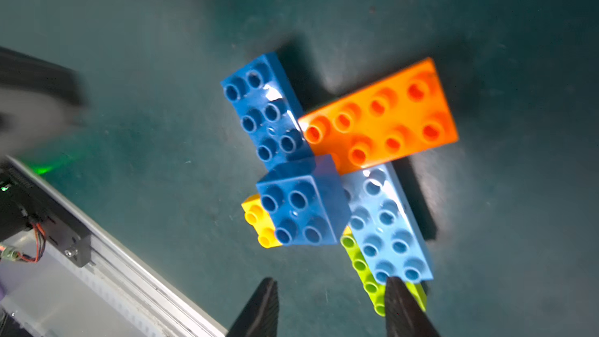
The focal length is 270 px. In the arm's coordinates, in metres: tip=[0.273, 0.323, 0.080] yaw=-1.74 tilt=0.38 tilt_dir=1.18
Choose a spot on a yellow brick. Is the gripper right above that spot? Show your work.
Yellow brick: pixel (257, 218)
Where the gripper would land: (350, 229)
Gap right in the image ≈ -0.062 m
Gap up in the image ≈ -0.020 m (as if seen from straight overhead; perspective puts the point's pixel above the landing spot)
Image right, in the arm's axes = (cos(yaw), sin(yaw)) = (cos(-1.74), sin(-1.74)) = (-0.168, -0.986)
Image up, in the arm's axes = (-sin(yaw), cos(yaw)) = (0.986, -0.168)
Move = gap right × image right + gap up × image up = -0.062 × (-0.168, -0.986) + (-0.020) × (0.986, -0.168) = (-0.009, 0.064) m
Target = tip + move = (0.273, 0.323) + (-0.009, 0.064) = (0.264, 0.387) m
Distance to move = √((-0.009)² + 0.064²) = 0.065 m
Lined up (within 0.02 m)? 0.065 ≥ 0.02, so no
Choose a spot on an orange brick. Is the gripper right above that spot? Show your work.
Orange brick: pixel (391, 120)
Where the gripper would land: (350, 229)
Gap right in the image ≈ 0.012 m
Gap up in the image ≈ 0.048 m
Image right, in the arm's axes = (cos(yaw), sin(yaw)) = (cos(-1.74), sin(-1.74)) = (-0.168, -0.986)
Image up, in the arm's axes = (-sin(yaw), cos(yaw)) = (0.986, -0.168)
Move = gap right × image right + gap up × image up = 0.012 × (-0.168, -0.986) + 0.048 × (0.986, -0.168) = (0.045, -0.020) m
Target = tip + move = (0.273, 0.323) + (0.045, -0.020) = (0.318, 0.303) m
Distance to move = √(0.045² + (-0.020)²) = 0.049 m
Lined up (within 0.02 m)? 0.049 ≥ 0.02, so no
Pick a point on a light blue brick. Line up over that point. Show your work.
Light blue brick: pixel (386, 231)
Where the gripper would land: (350, 229)
Gap right in the image ≈ 0.015 m
Gap up in the image ≈ -0.009 m
Image right, in the arm's axes = (cos(yaw), sin(yaw)) = (cos(-1.74), sin(-1.74)) = (-0.168, -0.986)
Image up, in the arm's axes = (-sin(yaw), cos(yaw)) = (0.986, -0.168)
Move = gap right × image right + gap up × image up = 0.015 × (-0.168, -0.986) + (-0.009) × (0.986, -0.168) = (-0.011, -0.013) m
Target = tip + move = (0.273, 0.323) + (-0.011, -0.013) = (0.262, 0.310) m
Distance to move = √((-0.011)² + (-0.013)²) = 0.017 m
Lined up before moving (within 0.02 m)? 0.017 < 0.02, so yes
